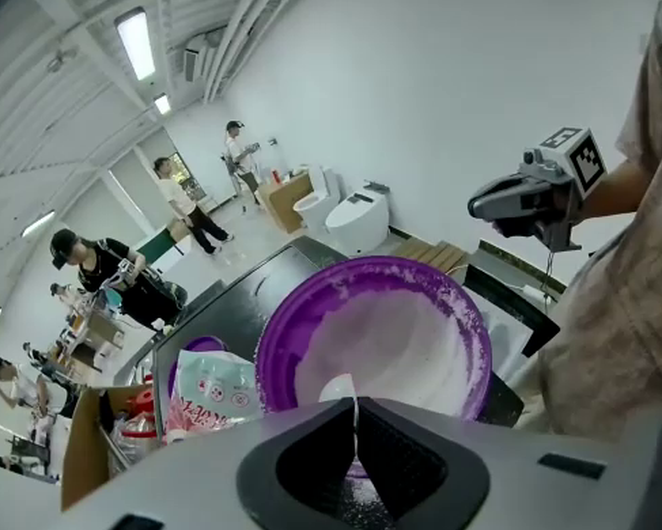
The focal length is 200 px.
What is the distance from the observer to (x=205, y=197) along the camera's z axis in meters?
4.843

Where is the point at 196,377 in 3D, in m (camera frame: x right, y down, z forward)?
(-0.201, 0.155, 0.246)

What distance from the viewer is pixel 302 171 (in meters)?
2.790

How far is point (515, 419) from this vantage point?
0.503 feet

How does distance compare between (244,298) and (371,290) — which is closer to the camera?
(371,290)

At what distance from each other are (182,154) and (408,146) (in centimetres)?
504.5

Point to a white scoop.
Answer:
(341, 390)

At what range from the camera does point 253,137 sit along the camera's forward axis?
405.7cm

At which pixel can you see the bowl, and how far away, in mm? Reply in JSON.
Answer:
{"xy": [379, 332], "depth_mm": 181}

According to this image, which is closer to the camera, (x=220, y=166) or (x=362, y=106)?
(x=362, y=106)

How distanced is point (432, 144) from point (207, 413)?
1808mm

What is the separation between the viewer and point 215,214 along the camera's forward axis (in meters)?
5.049

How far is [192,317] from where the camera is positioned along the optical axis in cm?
49.5

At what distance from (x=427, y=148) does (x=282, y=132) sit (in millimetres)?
2518

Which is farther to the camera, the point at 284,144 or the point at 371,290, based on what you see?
the point at 284,144

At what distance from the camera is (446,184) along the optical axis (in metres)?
1.416

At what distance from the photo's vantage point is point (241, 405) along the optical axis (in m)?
0.228

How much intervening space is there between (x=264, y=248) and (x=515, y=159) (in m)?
2.915

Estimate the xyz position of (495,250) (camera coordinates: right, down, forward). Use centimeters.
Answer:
(124.1, -14.9, 129.6)
